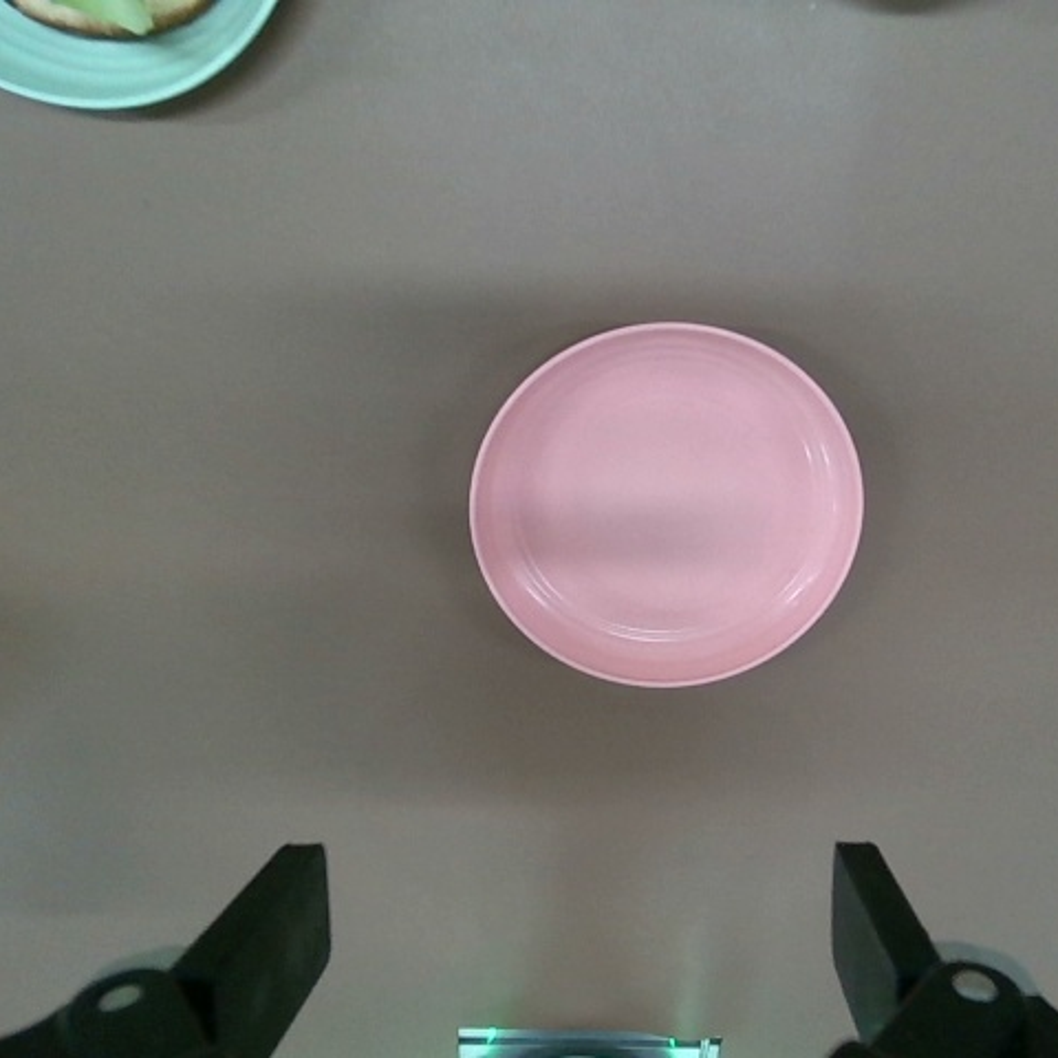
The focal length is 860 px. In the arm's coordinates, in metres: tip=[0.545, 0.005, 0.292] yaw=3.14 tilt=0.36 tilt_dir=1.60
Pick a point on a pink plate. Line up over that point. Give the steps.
Pink plate: pixel (666, 501)
Going straight down, the gripper lands at: (605, 409)
Offset right in the image ≈ 0.030 m
Offset up in the image ≈ -0.050 m
Image right, in the arm's axes = (cos(yaw), sin(yaw)) = (cos(3.14), sin(3.14)) = (-1.000, 0.002)
Image up, in the arm's axes = (-sin(yaw), cos(yaw)) = (-0.002, -1.000)
Move = offset right × image right + offset up × image up = 0.030 × (-1.000, 0.002) + (-0.050) × (-0.002, -1.000) = (-0.030, 0.050) m
New position = tip + move = (0.545, 0.005) + (-0.030, 0.050) = (0.515, 0.055) m
Distance to move = √((-0.030)² + 0.050²) = 0.058 m
Lined up before the move (within 0.02 m)? 0.058 ≥ 0.02, so no
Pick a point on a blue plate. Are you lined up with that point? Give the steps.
Blue plate: pixel (25, 56)
Going straight down, the gripper lands at: (605, 409)
Offset right in the image ≈ -0.236 m
Offset up in the image ≈ 0.161 m
Image right, in the arm's axes = (cos(yaw), sin(yaw)) = (cos(3.14), sin(3.14)) = (-1.000, 0.002)
Image up, in the arm's axes = (-sin(yaw), cos(yaw)) = (-0.002, -1.000)
Move = offset right × image right + offset up × image up = -0.236 × (-1.000, 0.002) + 0.161 × (-0.002, -1.000) = (0.236, -0.161) m
New position = tip + move = (0.545, 0.005) + (0.236, -0.161) = (0.781, -0.156) m
Distance to move = √(0.236² + (-0.161)²) = 0.286 m
Lined up (within 0.02 m)? 0.286 ≥ 0.02, so no
